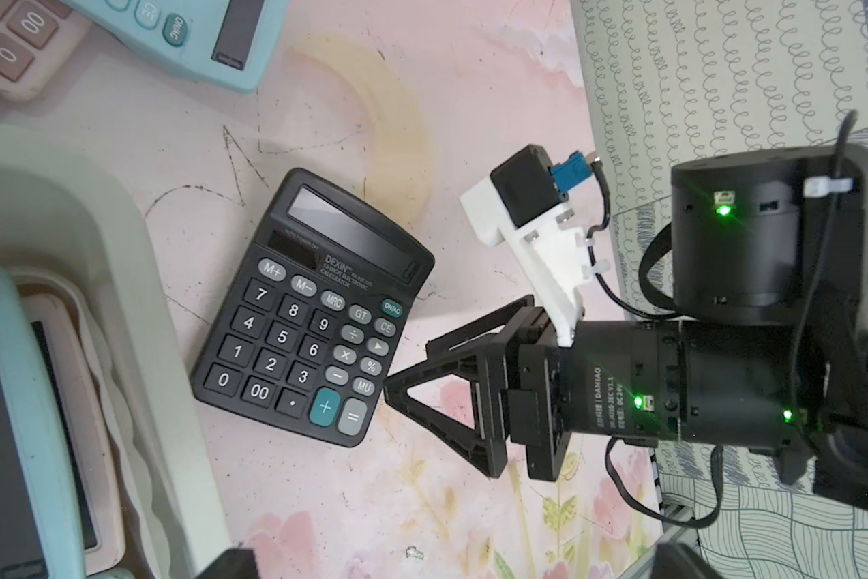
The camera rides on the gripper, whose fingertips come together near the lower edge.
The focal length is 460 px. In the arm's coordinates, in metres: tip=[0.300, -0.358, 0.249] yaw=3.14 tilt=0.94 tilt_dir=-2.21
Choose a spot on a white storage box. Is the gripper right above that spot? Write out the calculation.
White storage box: at (23, 169)
Where the gripper would land: (207, 482)
Offset right in the image ~ -0.086 m
Offset up in the image ~ 0.093 m
Image right, in the arm's axes = (cos(yaw), sin(yaw)) = (cos(3.14), sin(3.14)) = (-1.000, 0.002)
Image up, in the arm's axes = (-sin(yaw), cos(yaw)) = (-0.002, -1.000)
Move = offset right * image right + offset up * image up = -0.086 * (-1.000, 0.002) + 0.093 * (-0.002, -1.000) = (0.086, -0.093) m
Target = tip + move = (0.300, -0.358) + (0.086, -0.093) = (0.386, -0.451) m
Distance to move = sqrt(0.086**2 + (-0.093)**2) = 0.127 m
Lined up (within 0.02 m)? 0.127 >= 0.02, so no
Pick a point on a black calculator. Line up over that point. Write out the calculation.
Black calculator: at (312, 311)
Where the gripper would land: (207, 482)
Offset right in the image ~ 0.047 m
Offset up in the image ~ 0.100 m
Image right, in the arm's axes = (cos(yaw), sin(yaw)) = (cos(3.14), sin(3.14)) = (-1.000, 0.002)
Image up, in the arm's axes = (-sin(yaw), cos(yaw)) = (-0.002, -1.000)
Move = offset right * image right + offset up * image up = 0.047 * (-1.000, 0.002) + 0.100 * (-0.002, -1.000) = (-0.047, -0.100) m
Target = tip + move = (0.300, -0.358) + (-0.047, -0.100) = (0.253, -0.458) m
Distance to move = sqrt((-0.047)**2 + (-0.100)**2) = 0.110 m
Lined up before the move (within 0.02 m)? 0.110 >= 0.02, so no
